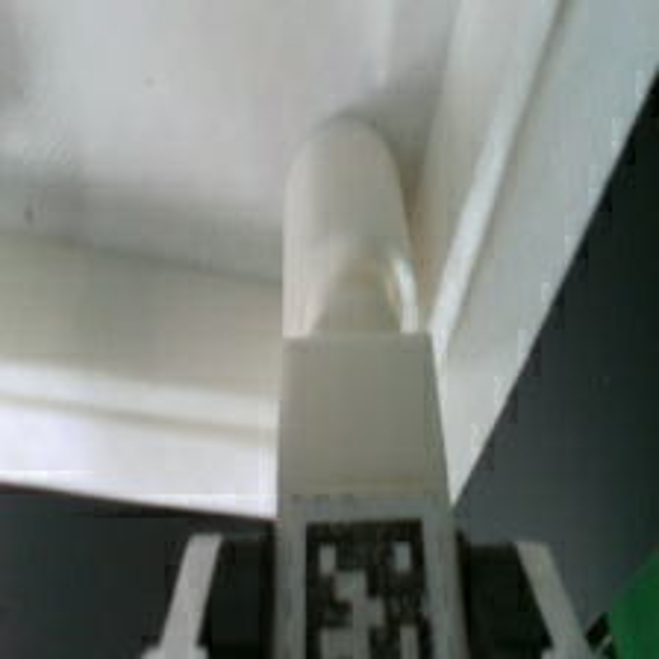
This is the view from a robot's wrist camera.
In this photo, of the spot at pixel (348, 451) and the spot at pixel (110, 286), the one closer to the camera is the spot at pixel (348, 451).
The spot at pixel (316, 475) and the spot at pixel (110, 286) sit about 0.08 meters from each other.
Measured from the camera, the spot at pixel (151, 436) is 0.12 meters away.
